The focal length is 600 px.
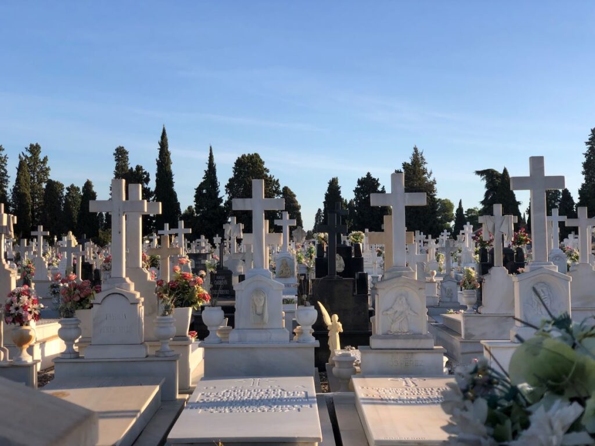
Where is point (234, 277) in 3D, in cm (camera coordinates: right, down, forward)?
(-212, 183, 2016)

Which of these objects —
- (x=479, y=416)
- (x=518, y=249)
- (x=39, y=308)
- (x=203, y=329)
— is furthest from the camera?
(x=518, y=249)

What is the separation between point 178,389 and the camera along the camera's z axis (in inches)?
327

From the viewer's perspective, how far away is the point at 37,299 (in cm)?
885

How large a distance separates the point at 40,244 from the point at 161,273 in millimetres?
21277

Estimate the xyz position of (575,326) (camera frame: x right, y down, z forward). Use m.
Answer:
(0.66, 0.24, 1.42)

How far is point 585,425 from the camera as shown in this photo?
1.28 m

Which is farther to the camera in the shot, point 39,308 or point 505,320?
point 505,320

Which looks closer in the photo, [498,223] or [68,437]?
[68,437]

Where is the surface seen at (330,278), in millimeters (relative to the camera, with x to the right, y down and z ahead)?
(663, 1120, 12086)

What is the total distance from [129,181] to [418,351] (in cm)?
5024

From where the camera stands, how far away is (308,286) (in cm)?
1495

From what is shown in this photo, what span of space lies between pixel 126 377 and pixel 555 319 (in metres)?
7.13

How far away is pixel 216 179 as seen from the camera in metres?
56.0

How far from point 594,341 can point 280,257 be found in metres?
22.9

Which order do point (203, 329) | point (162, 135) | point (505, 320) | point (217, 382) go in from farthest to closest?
point (162, 135) → point (203, 329) → point (505, 320) → point (217, 382)

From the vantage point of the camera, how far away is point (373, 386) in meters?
7.11

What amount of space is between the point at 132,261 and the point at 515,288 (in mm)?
5795

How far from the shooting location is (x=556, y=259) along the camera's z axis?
58.2 feet

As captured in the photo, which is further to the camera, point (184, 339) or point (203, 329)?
point (203, 329)

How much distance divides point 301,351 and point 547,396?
682cm

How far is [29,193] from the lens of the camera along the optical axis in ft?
177

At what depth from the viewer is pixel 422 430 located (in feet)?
17.6
